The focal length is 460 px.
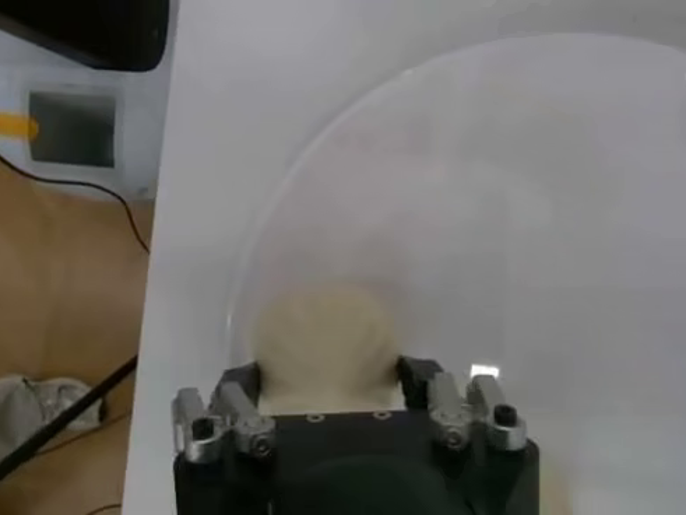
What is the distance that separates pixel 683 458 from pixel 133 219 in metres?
1.057

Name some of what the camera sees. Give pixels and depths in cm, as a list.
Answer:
- plate (528, 182): 24.5 cm

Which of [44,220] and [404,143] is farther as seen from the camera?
[44,220]

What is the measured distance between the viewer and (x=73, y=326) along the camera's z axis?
41.83 inches

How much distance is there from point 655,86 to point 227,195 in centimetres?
22.5

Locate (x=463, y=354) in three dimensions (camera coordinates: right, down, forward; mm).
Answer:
(63, 51, 249)

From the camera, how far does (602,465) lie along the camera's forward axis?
24.8cm

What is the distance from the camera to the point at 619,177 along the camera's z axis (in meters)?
0.243

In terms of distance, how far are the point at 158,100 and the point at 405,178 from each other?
0.673 meters

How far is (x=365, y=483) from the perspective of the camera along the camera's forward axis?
0.128 meters

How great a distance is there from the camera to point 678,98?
238 millimetres

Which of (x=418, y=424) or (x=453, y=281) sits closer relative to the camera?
(x=418, y=424)

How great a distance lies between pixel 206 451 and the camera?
0.138m

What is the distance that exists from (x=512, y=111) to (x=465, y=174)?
0.038 meters

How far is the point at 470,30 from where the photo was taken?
0.254 m

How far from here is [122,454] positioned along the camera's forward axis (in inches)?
41.02

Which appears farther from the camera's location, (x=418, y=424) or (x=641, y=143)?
(x=641, y=143)

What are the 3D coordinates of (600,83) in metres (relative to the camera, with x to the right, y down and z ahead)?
(0.126, -0.086, 0.238)
